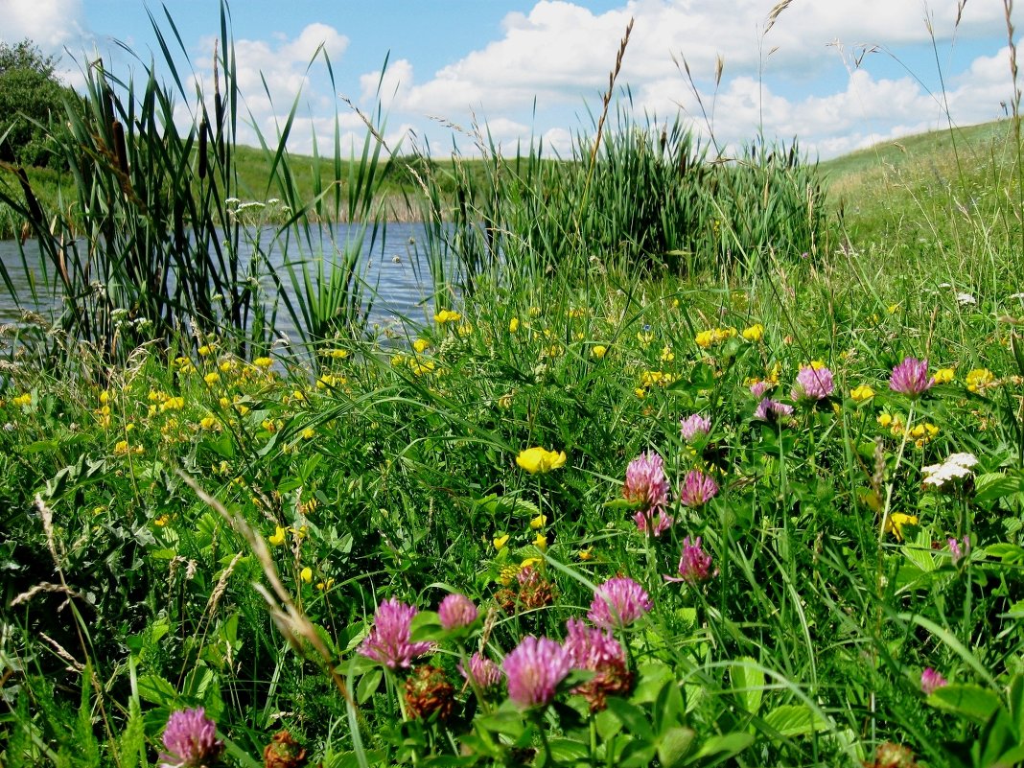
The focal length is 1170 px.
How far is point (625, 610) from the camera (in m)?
0.461
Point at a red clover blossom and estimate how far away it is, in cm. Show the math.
Location: (393, 636)
Opposite edges: (392, 668), (393, 598)
Span in the image = sqrt((393 - 392)^2 + (668 - 598)^2) = 70 px
True span ≈ 2.7 cm
Depth = focal length * true span / span in the image = 1170 * 2.7 / 70 = 45.1 cm
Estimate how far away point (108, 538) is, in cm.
65.0
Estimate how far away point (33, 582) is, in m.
0.617
